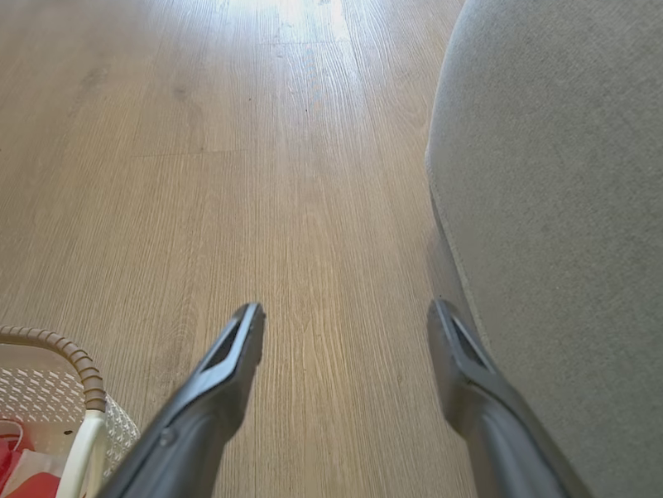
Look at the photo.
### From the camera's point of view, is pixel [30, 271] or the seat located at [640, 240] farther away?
Pixel [30, 271] is the farther one.

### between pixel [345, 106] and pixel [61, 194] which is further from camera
Probably pixel [345, 106].

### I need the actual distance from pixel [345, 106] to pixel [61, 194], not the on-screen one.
My estimate is 0.431 m.

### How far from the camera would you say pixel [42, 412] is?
0.312 m or so.

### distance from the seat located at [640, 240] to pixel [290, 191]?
It's about 0.444 m.

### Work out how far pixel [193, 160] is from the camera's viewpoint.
It's about 0.596 m away.

